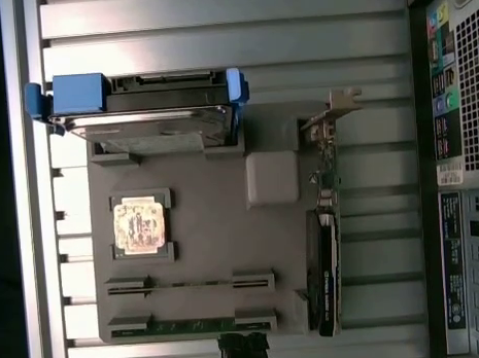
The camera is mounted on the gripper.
### how wide would u say the processor chip located at <139, 221> is
[A] 1.0 cm [B] 2.7 cm [C] 4.4 cm [D] 1.7 cm
C

### Tell me the distance from the viewpoint to the processor chip located at <139, 221>.
[A] 57.9 cm [B] 96.2 cm [C] 34.9 cm
C

